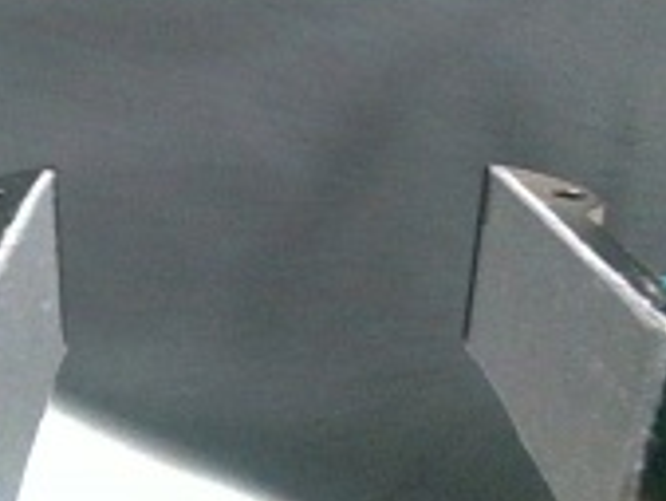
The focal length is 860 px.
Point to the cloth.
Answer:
(187, 65)

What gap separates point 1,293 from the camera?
0.08 meters

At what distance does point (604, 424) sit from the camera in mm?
89

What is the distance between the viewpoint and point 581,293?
3.69 inches

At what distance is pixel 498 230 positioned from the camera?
12.2 centimetres

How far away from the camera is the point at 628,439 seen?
0.09 meters

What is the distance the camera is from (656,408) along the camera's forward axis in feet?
0.27

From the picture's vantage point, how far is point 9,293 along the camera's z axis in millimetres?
83
